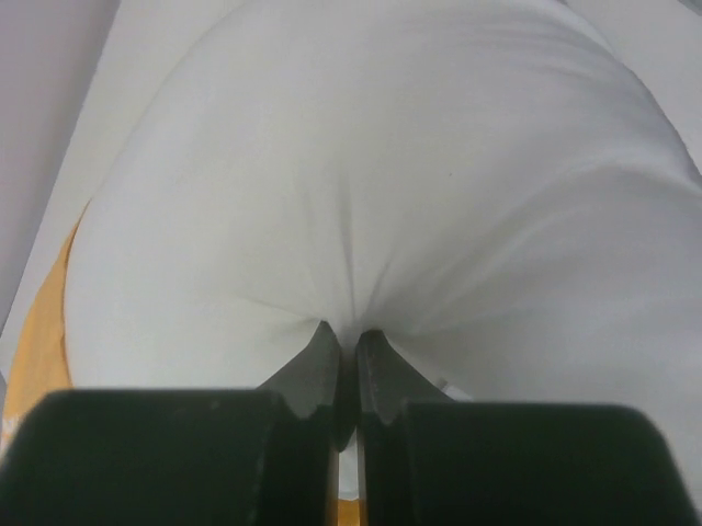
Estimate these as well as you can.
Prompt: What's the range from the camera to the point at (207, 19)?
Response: From the lens, the point at (207, 19) is about 464 millimetres away.

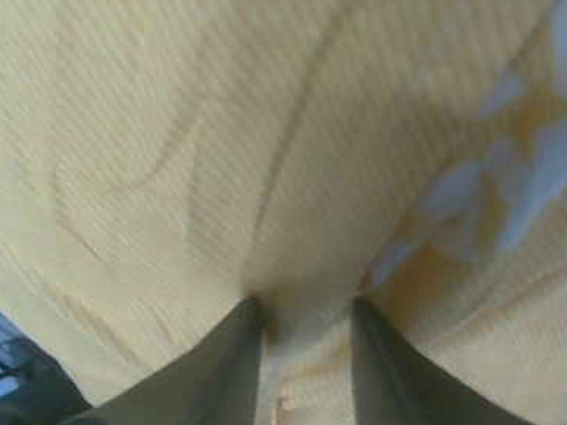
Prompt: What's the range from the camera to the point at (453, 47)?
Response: From the lens, the point at (453, 47) is about 108 millimetres away.

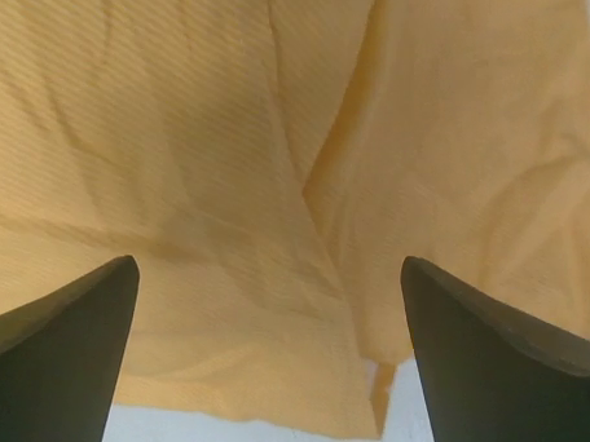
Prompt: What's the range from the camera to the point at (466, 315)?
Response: From the lens, the point at (466, 315) is about 103 millimetres away.

